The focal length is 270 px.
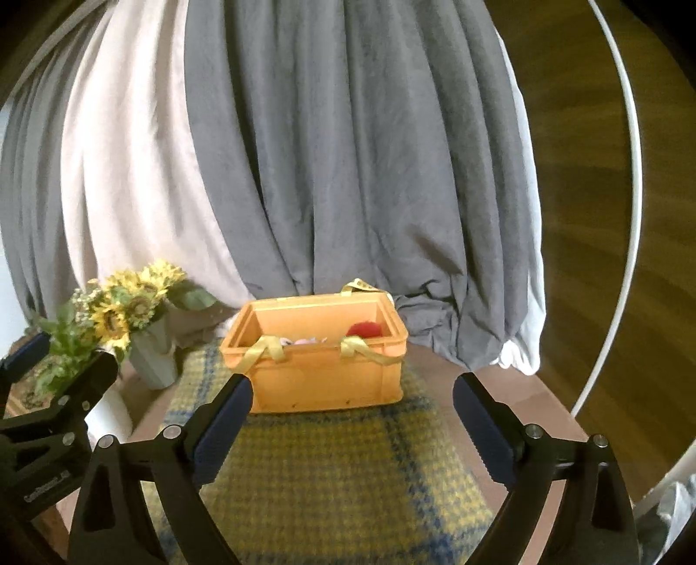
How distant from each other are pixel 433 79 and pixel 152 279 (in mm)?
660

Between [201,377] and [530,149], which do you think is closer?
[530,149]

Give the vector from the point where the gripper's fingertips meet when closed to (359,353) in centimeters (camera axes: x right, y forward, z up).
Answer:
(1.0, 26.0, -4.3)

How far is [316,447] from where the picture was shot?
365 mm

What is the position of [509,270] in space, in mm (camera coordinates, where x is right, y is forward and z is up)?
(287, 429, 52)

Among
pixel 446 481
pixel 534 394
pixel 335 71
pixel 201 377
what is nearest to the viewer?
pixel 446 481

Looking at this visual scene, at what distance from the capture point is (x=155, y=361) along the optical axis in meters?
0.441

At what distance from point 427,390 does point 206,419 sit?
1.524 feet

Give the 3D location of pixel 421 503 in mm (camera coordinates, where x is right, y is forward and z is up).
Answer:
(90, 264, -266)

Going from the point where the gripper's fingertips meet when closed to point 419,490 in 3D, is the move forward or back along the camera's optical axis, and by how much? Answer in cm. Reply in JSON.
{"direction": "forward", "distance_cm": 15.5}

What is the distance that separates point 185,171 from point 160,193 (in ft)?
0.262

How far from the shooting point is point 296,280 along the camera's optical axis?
1.937ft

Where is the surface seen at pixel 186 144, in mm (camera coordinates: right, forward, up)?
(-380, 454, 356)

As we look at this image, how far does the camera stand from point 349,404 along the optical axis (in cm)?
43.4

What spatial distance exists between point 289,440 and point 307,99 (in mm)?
614

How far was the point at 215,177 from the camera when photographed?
1.494ft

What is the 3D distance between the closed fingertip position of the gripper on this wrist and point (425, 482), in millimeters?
289

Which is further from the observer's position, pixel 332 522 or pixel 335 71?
pixel 335 71

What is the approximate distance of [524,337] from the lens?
19.23 inches

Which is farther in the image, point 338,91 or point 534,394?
point 534,394

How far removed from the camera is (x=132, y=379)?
48.2 centimetres

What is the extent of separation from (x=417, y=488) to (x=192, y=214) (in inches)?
26.92

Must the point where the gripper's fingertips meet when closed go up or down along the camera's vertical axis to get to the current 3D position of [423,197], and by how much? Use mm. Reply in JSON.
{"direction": "up", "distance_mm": 222}

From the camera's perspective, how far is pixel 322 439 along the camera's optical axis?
37.8 centimetres

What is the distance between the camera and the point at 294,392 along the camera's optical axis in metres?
0.425

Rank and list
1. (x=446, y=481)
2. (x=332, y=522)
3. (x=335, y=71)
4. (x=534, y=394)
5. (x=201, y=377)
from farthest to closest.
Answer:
(x=201, y=377)
(x=534, y=394)
(x=335, y=71)
(x=446, y=481)
(x=332, y=522)

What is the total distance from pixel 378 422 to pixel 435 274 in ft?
1.123
